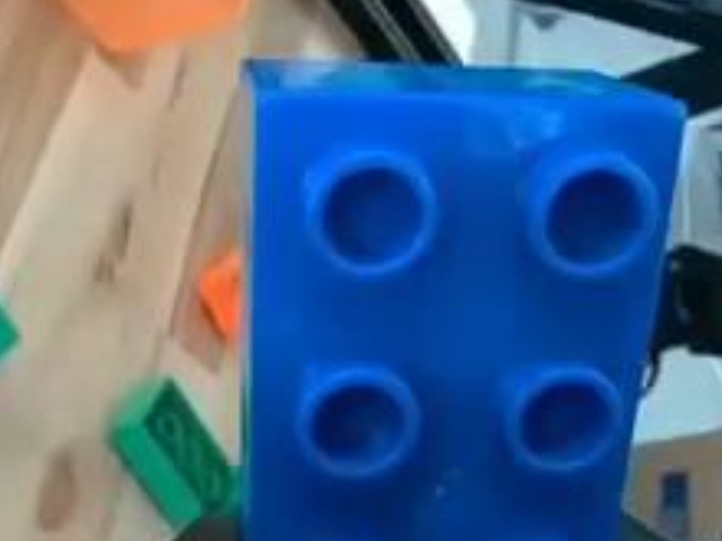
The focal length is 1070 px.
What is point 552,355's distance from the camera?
93 millimetres

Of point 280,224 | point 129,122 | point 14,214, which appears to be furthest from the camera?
point 129,122

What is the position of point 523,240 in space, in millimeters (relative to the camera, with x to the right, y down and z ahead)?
(14, -2, 91)

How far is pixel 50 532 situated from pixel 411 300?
347 mm

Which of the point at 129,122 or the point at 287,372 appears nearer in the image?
the point at 287,372

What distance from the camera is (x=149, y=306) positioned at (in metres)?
0.483

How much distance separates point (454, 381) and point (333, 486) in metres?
0.014

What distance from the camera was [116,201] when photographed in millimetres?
483

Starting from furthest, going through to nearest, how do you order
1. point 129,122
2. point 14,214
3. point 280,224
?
1. point 129,122
2. point 14,214
3. point 280,224

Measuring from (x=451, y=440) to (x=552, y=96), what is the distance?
0.030m

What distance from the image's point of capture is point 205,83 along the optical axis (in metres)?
0.567

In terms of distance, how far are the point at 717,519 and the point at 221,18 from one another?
3.206 metres

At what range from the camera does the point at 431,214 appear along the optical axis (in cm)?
8.7

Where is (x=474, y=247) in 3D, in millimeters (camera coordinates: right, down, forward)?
(9, -2, 90)

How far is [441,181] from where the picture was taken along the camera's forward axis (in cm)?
8.9

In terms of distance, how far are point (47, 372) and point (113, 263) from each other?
6.8 centimetres

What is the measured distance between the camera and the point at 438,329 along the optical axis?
91 mm

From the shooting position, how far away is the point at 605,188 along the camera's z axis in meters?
0.091

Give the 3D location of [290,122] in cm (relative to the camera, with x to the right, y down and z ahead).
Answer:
(-0.6, -1.1, 8.4)

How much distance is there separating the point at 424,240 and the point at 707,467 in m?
3.687

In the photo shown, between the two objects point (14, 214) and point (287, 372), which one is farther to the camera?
point (14, 214)

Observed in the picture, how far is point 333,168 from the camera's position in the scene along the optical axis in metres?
0.084
